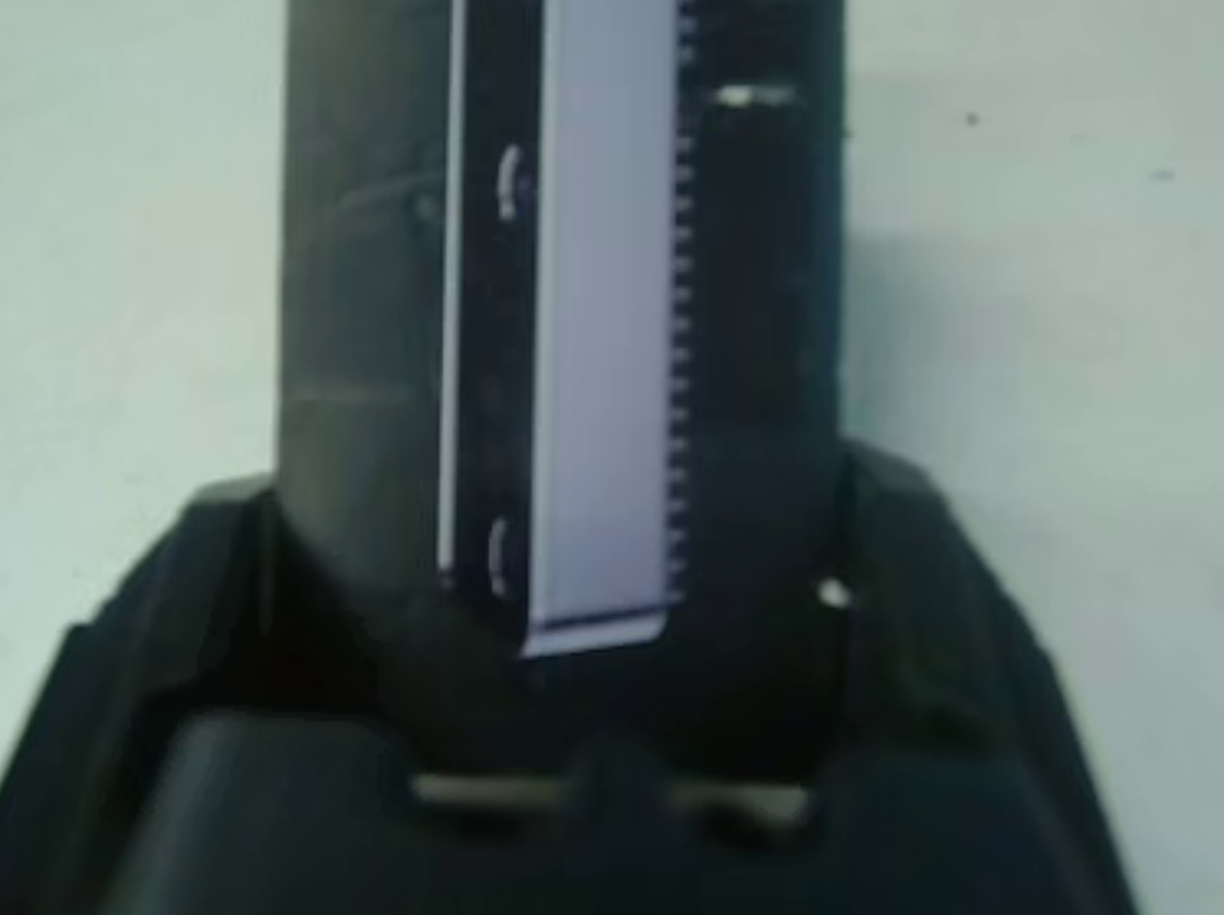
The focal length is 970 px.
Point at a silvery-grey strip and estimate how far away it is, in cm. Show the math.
Location: (618, 201)
Opposite edges: (539, 211), (673, 214)
Size in pixels = √((673 - 539)² + (214 - 211)²) = 134 px
True size ≈ 1.3 cm
Distance from the camera = focal length · true size / size in pixels = 970 · 1.3 / 134 = 9.4 cm
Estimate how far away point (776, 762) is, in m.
0.096
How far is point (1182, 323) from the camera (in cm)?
14.1
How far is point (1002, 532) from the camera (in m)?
0.137
